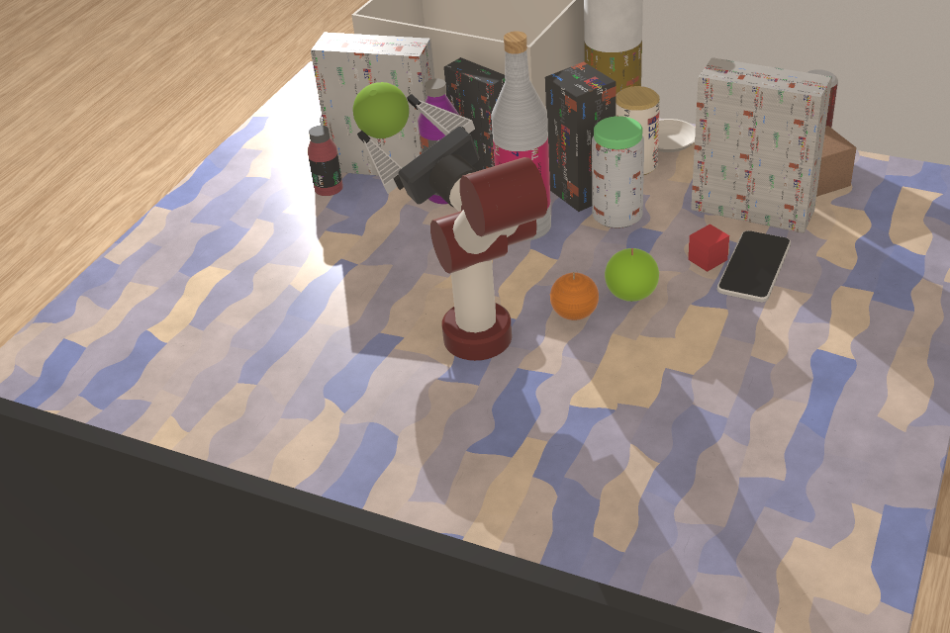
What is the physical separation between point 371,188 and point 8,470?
749mm

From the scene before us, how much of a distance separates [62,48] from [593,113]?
113.82 inches

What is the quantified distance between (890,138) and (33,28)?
10.158ft

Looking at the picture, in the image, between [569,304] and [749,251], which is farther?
[749,251]

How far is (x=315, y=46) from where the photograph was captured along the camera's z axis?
1.79 m

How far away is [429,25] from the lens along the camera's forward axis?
2.04m

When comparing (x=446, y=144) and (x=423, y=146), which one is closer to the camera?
(x=446, y=144)

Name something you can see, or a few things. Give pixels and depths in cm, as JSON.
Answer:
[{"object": "box", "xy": [574, 129], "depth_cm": 170.4}, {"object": "bowl", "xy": [675, 135], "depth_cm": 192.5}]

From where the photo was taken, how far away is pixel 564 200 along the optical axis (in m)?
1.81

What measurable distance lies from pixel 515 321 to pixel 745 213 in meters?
0.39

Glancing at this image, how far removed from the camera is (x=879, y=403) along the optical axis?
1448mm

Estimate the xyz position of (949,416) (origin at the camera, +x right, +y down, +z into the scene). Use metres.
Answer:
(0.554, 0.117, 1.423)

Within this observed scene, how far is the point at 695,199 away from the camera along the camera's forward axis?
1759 mm

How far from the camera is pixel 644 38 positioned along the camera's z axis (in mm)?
2306

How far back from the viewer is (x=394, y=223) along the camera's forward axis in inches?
70.90

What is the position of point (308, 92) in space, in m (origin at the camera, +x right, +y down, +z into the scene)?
(-0.290, -0.390, 2.120)

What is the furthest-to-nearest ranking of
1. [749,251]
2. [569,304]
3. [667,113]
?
[667,113]
[749,251]
[569,304]

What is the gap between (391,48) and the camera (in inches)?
69.65
